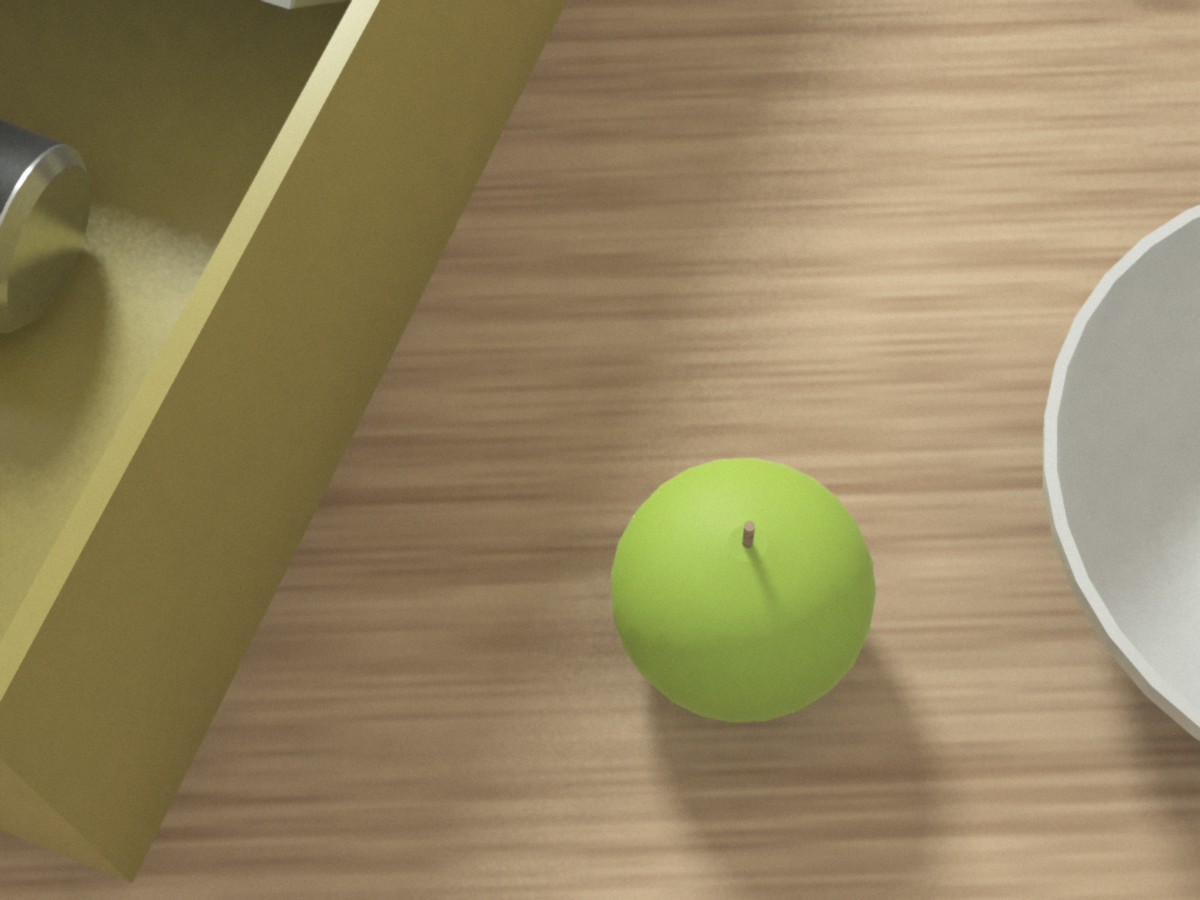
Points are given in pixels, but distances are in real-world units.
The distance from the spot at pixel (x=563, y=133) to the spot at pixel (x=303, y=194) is 14.7cm.
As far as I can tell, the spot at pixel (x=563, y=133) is 56.9cm from the camera.
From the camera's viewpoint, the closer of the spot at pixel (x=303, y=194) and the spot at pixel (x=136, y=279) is the spot at pixel (x=303, y=194).
